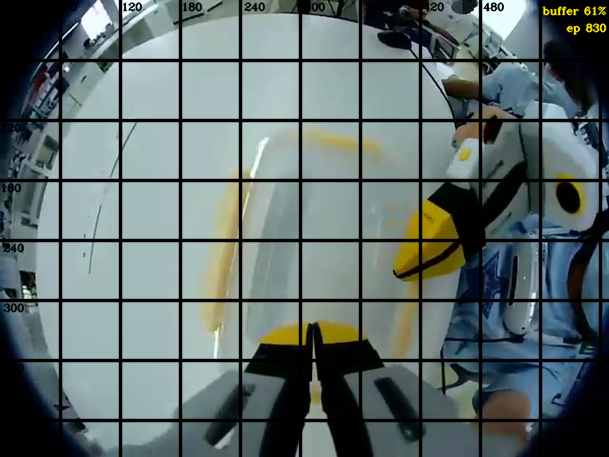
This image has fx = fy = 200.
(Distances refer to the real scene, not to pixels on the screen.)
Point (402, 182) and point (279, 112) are 7 inches apart.
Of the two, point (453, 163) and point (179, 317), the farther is point (179, 317).
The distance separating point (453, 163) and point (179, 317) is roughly 11 inches.
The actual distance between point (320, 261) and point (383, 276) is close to 3 inches.
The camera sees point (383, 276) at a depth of 8 inches.
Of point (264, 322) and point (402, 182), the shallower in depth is point (264, 322).
